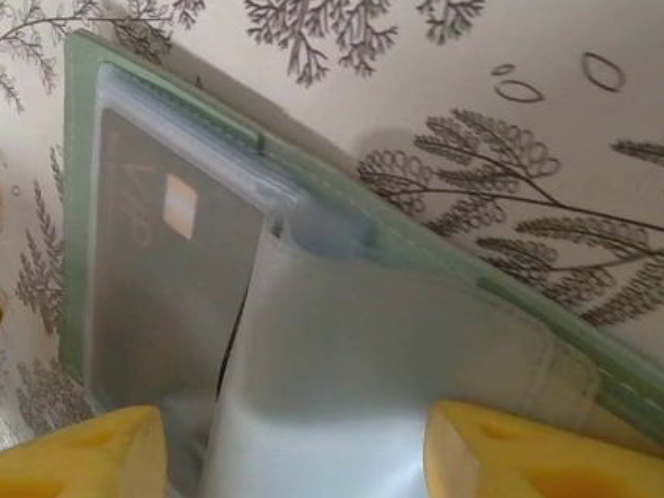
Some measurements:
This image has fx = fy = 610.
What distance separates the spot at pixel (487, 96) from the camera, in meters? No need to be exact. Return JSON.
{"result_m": 0.08}

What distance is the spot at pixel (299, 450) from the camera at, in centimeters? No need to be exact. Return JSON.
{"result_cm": 10}

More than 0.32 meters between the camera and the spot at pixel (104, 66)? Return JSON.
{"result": false}

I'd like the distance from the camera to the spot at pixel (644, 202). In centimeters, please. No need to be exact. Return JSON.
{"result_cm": 7}

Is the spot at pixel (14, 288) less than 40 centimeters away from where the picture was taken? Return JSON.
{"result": true}

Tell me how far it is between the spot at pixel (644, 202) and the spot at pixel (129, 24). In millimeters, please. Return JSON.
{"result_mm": 107}

